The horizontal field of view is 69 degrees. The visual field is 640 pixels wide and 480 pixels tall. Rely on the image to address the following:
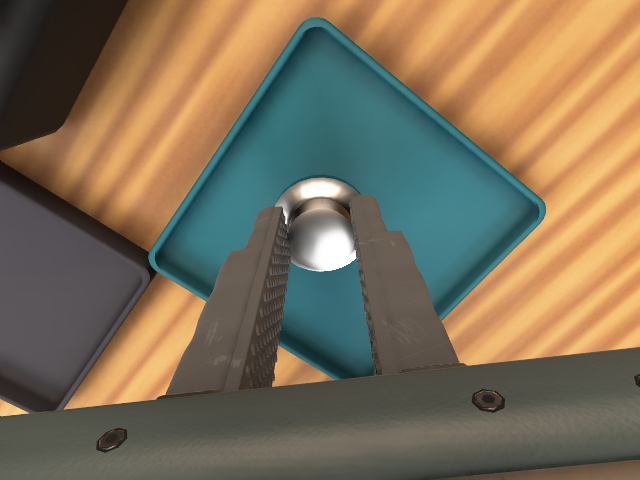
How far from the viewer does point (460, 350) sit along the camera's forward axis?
0.302m

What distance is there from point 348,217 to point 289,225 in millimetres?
27

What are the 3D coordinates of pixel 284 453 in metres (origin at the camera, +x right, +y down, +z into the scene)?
(-0.005, 0.030, 0.066)

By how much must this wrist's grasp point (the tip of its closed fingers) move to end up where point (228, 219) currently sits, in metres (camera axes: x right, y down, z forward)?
(-0.052, -0.005, 0.054)

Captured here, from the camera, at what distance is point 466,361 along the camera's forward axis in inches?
12.01

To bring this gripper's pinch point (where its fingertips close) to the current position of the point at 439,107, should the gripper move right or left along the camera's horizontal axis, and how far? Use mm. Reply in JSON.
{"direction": "right", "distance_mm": 62}

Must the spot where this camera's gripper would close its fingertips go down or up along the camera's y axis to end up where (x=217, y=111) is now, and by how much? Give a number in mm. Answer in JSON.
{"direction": "up", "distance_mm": 61}

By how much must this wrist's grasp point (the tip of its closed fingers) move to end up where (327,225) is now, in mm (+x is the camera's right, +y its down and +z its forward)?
(3, 0, -7)

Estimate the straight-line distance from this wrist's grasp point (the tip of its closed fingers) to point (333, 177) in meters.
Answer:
0.024

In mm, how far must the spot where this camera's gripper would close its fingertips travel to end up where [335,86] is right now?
76

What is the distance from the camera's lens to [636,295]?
285 mm

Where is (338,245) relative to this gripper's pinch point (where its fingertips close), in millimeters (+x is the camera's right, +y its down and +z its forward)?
(8, 9, -3)

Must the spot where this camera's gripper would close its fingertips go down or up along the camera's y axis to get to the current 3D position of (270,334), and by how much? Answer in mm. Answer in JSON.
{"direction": "down", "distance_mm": 34}

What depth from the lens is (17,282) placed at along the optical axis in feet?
0.915

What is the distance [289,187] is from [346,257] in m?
0.042

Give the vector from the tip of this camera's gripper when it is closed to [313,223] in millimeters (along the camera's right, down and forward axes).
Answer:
(-3, -1, -7)

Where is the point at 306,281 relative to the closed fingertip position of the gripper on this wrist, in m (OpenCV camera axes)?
(-0.008, 0.031, 0.069)

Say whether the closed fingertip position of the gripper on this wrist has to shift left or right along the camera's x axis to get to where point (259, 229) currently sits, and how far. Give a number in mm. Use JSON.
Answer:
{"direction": "left", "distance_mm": 23}

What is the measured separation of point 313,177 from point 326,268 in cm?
4.2

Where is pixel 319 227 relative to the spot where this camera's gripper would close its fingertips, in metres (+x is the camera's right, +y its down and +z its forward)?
(0.000, 0.001, -0.007)
